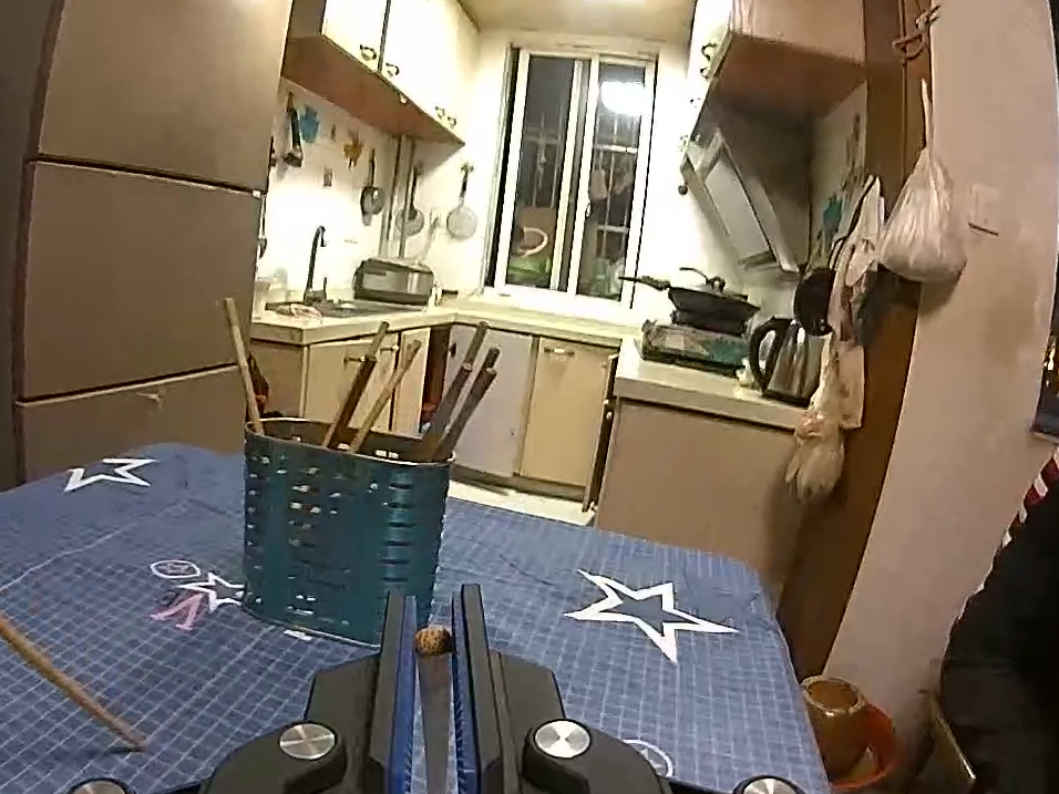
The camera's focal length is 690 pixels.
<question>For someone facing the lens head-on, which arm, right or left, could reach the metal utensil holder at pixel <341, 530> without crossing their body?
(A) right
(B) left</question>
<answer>(A)</answer>
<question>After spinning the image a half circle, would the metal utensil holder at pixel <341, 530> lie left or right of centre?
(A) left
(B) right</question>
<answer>(B)</answer>
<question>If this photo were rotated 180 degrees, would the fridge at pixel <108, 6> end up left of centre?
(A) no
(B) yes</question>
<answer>(A)</answer>
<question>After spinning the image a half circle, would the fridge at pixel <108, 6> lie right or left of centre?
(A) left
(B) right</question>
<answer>(B)</answer>
